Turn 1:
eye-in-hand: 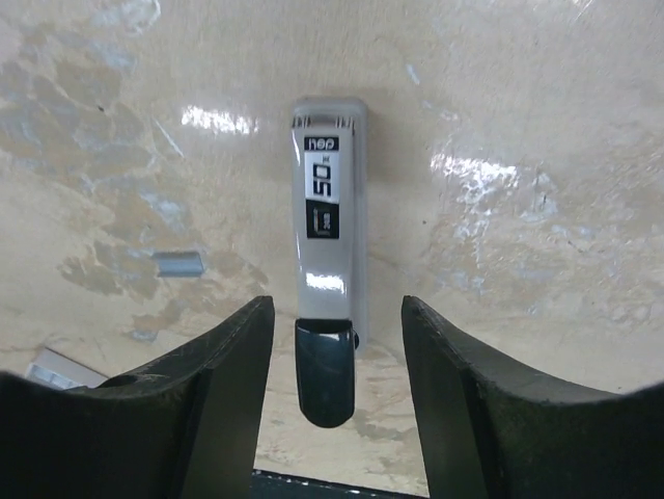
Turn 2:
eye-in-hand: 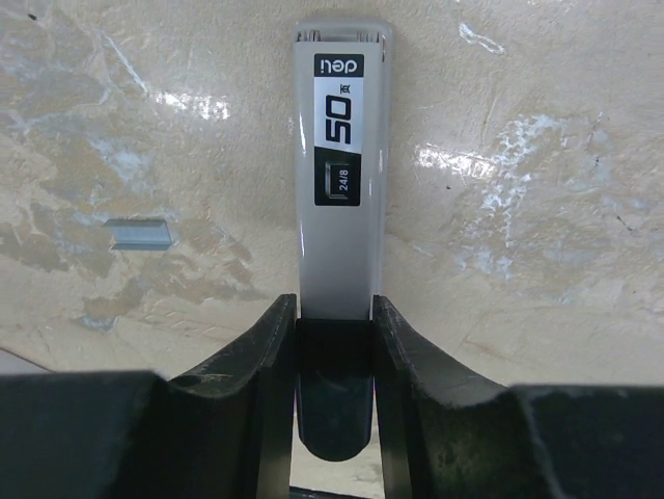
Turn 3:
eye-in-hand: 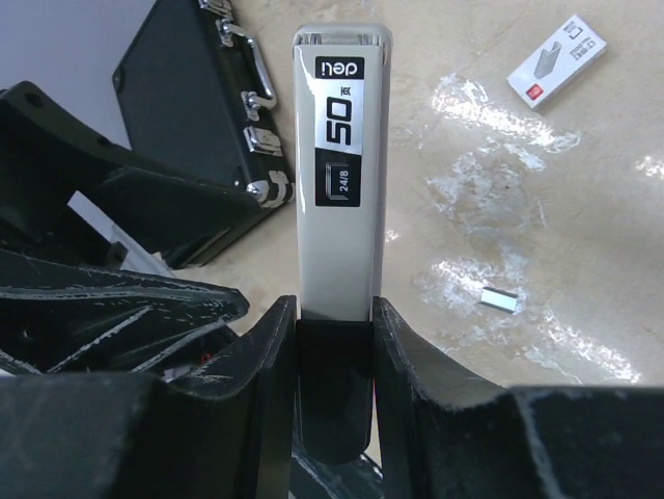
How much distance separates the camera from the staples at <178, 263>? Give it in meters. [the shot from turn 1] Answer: Close to 0.231 metres.
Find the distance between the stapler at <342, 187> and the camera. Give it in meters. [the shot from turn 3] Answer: 0.115 metres or so.
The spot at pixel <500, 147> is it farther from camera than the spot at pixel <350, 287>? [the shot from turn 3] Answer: Yes
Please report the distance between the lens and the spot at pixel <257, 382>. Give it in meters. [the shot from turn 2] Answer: The spot at pixel <257, 382> sits about 0.073 metres away.
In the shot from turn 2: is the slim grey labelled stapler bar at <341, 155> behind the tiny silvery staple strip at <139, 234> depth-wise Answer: No
